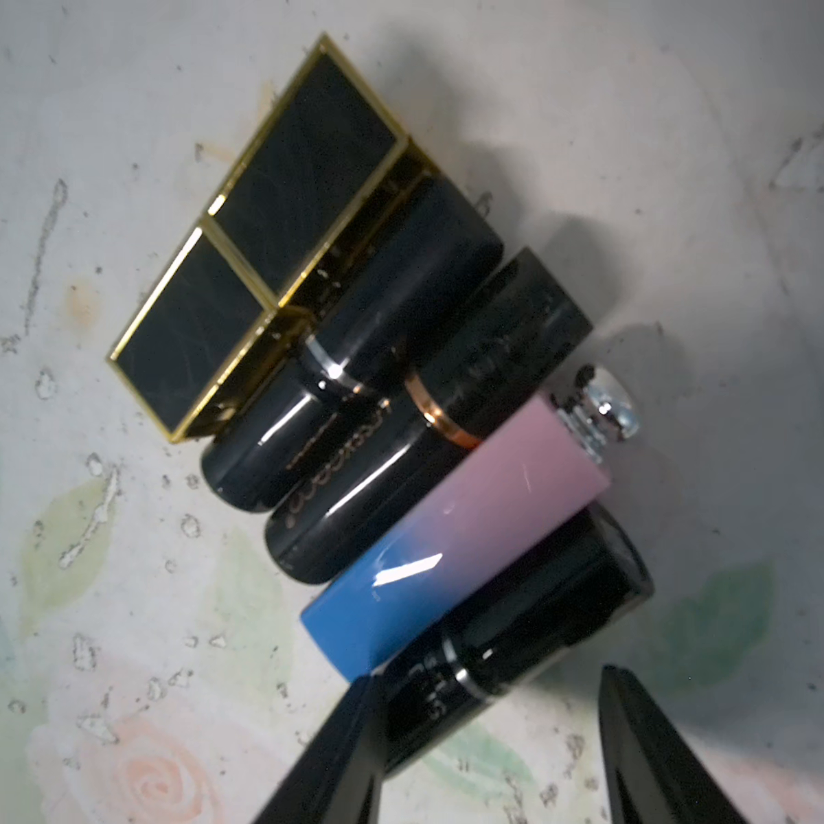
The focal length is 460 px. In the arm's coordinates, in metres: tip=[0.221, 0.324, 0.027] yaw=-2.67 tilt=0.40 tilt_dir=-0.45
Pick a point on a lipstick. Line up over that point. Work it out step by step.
Lipstick: at (520, 324)
Going straight down, the gripper lands at: (485, 691)
Gap right in the picture: about 0.007 m
Gap up in the picture: about 0.069 m
Picture right, in the arm's axes = (cos(yaw), sin(yaw)) = (cos(-2.67), sin(-2.67)) = (-0.891, -0.454)
Picture up, in the arm's axes = (-sin(yaw), cos(yaw)) = (0.454, -0.891)
Move = gap right * picture right + gap up * picture up = 0.007 * (-0.891, -0.454) + 0.069 * (0.454, -0.891) = (0.025, -0.065) m
Target = tip + move = (0.221, 0.324) + (0.025, -0.065) = (0.246, 0.259) m
Distance to move = sqrt(0.025^2 + (-0.065)^2) = 0.070 m
Lined up before the move (within 0.02 m)? 0.070 >= 0.02, so no
